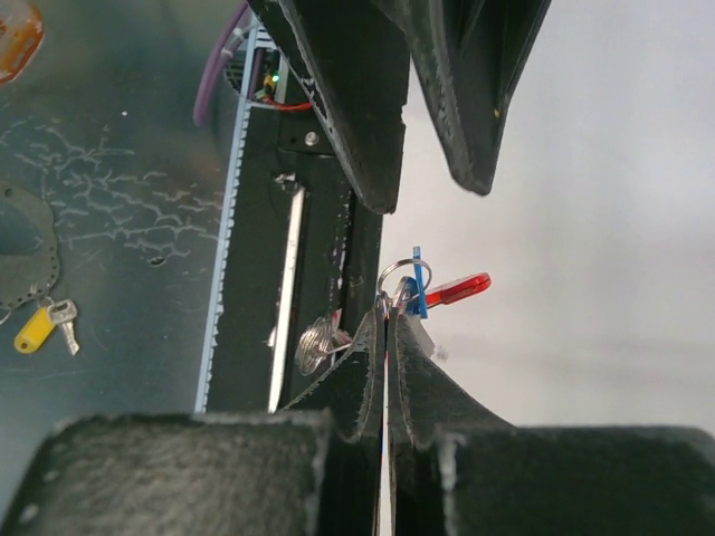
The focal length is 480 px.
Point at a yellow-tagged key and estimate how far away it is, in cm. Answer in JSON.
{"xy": [37, 329], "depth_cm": 45.9}
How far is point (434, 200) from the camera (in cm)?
51.6
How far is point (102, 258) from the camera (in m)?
0.477
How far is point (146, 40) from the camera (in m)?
0.520
